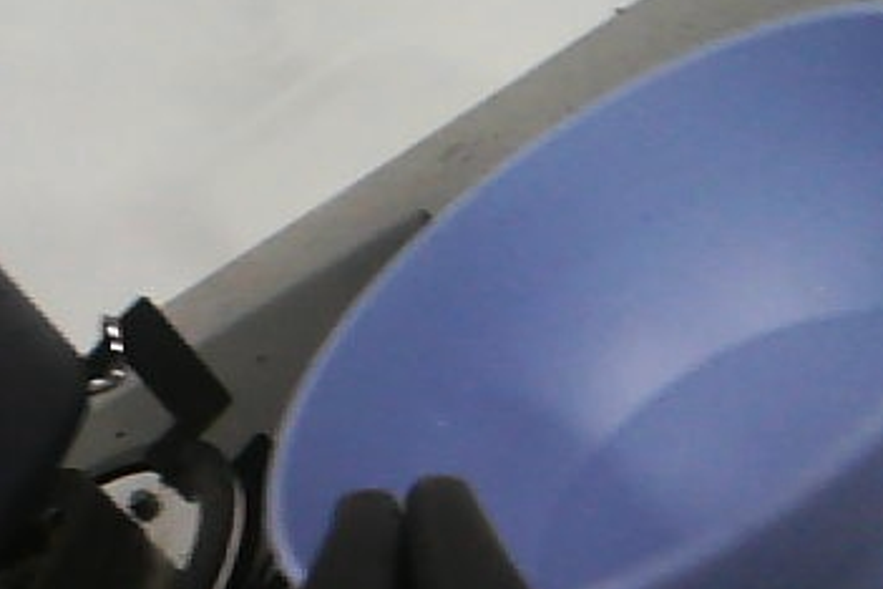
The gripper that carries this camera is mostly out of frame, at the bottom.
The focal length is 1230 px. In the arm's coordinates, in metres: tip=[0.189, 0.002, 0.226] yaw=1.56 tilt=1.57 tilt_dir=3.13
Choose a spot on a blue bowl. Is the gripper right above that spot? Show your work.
Blue bowl: pixel (776, 371)
Going straight down, the gripper lands: below the picture
Gap right in the picture ≈ 0.036 m
Gap up in the picture ≈ 0.142 m
Picture right, in the arm's axes = (cos(yaw), sin(yaw)) = (cos(1.56), sin(1.56)) = (0.011, 1.000)
Picture up, in the arm's axes = (-sin(yaw), cos(yaw)) = (-1.000, 0.011)
Move = gap right × picture right + gap up × picture up = 0.036 × (0.011, 1.000) + 0.142 × (-1.000, 0.011) = (-0.142, 0.038) m
Target = tip + move = (0.189, 0.002) + (-0.142, 0.038) = (0.047, 0.040) m
Distance to move = √((-0.142)² + 0.038²) = 0.147 m
Lined up (within 0.02 m)? 0.147 ≥ 0.02, so no
